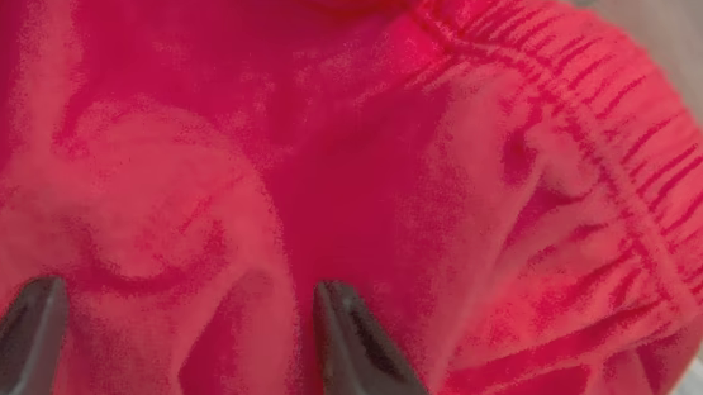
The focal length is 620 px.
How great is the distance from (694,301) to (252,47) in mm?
85

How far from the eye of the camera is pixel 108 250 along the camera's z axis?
0.085 meters

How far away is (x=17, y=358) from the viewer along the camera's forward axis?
0.238 feet

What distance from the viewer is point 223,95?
106 millimetres

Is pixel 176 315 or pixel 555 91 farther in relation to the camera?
pixel 555 91

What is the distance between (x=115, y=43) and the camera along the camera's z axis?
97mm

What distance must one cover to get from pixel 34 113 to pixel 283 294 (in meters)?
0.048

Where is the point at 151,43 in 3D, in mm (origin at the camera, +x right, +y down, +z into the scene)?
(-33, -26, 101)

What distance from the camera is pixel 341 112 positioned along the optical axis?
0.370 ft

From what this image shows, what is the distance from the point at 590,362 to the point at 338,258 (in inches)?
2.11

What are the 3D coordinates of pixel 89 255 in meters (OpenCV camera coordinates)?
(-0.038, 0.008, 0.085)

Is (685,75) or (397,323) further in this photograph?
(685,75)

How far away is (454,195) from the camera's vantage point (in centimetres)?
10.4

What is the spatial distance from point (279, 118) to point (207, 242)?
1.15 inches

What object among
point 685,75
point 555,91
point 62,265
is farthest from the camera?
point 685,75

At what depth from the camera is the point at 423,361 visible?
10.3 cm

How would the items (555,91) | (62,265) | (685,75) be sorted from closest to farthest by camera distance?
(62,265), (555,91), (685,75)

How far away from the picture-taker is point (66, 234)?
0.084 metres

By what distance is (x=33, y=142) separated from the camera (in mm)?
85

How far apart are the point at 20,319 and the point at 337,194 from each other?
0.183 ft

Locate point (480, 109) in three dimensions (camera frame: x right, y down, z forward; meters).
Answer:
(0.019, -0.014, 0.107)

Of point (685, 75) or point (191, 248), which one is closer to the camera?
point (191, 248)
